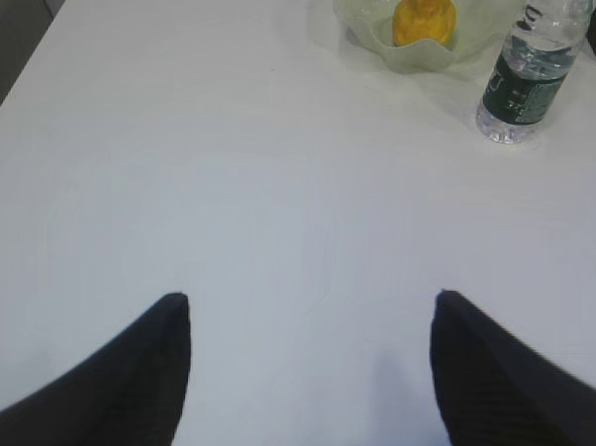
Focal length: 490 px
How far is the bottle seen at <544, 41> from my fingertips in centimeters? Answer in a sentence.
I estimate 37 cm.
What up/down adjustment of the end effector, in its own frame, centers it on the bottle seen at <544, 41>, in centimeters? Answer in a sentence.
Move the gripper 5 cm up.
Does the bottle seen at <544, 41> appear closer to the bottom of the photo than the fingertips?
No.
